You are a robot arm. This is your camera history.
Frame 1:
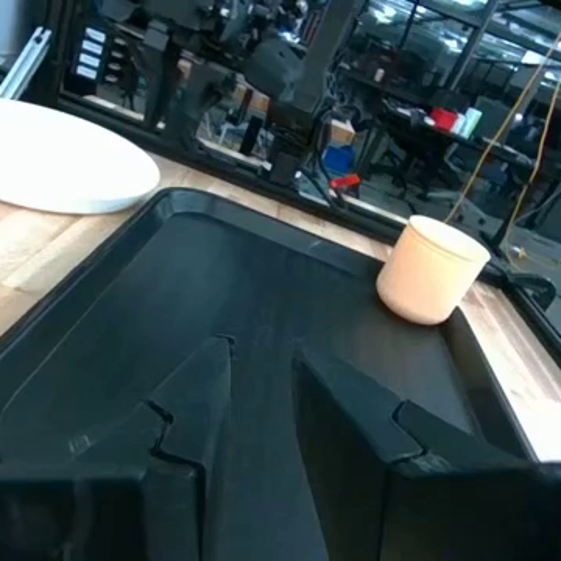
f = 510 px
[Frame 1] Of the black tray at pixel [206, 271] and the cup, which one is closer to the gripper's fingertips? The black tray.
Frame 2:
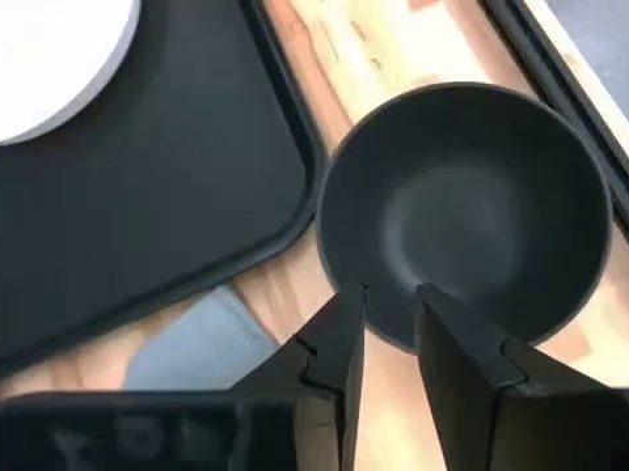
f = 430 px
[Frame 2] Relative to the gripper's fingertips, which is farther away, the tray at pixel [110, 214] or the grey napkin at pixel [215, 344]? The tray.
